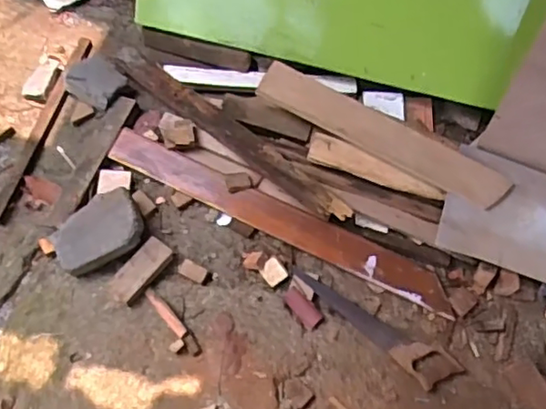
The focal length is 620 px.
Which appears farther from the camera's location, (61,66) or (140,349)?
(61,66)

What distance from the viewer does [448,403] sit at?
1.319 metres

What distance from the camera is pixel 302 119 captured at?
1.495m

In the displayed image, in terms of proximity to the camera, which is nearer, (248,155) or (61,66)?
(248,155)

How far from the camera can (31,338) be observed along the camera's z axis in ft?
4.486

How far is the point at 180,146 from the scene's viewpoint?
1.512m

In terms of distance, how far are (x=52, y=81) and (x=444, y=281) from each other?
109.4 centimetres

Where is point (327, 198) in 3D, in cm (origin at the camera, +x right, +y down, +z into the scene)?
(12.6, -1.5, 143.7)

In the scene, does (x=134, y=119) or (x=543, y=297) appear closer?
(x=543, y=297)

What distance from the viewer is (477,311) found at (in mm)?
1391

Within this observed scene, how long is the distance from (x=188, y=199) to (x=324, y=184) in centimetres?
32.6

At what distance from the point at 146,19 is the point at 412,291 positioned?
3.121ft

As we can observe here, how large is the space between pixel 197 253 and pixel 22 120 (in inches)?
22.76

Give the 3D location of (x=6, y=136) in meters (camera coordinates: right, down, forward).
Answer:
(-0.670, -0.172, 1.580)

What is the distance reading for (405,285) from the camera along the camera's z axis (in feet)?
4.646

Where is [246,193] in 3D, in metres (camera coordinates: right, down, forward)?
(-0.063, -0.026, 1.488)

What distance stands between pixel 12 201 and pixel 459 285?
106.6 centimetres

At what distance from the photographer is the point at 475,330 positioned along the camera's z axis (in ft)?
4.522

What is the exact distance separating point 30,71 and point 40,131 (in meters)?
0.212

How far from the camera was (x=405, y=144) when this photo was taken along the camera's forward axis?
146.3 centimetres

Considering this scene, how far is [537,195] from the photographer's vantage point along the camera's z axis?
1433 millimetres
